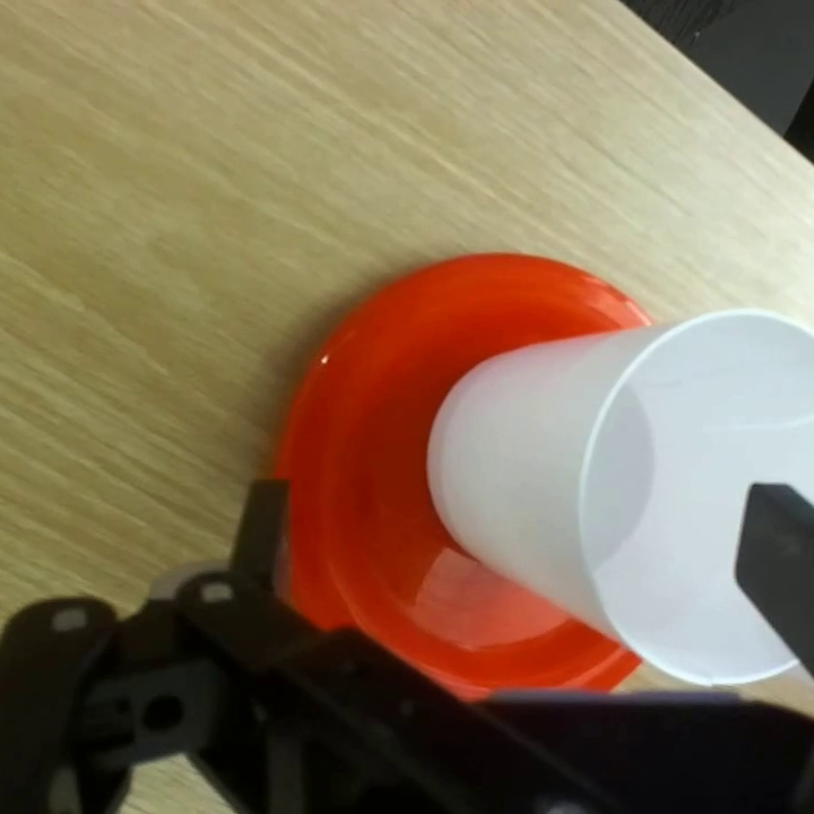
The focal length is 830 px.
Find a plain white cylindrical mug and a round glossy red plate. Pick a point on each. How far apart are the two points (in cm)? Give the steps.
Plain white cylindrical mug: at (660, 410), depth ≈ 22.6 cm
Round glossy red plate: at (383, 578), depth ≈ 22.1 cm
Gap in the image plane ≈ 8.8 cm
Depth gap = 22.6 − 22.1 = 0.5 cm
Distance = √(gap in the image plane² + depth gap²) = √(8.8² + 0.5²) = 8.8 cm
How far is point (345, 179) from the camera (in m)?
0.226
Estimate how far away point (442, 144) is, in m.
0.234
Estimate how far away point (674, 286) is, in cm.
25.7
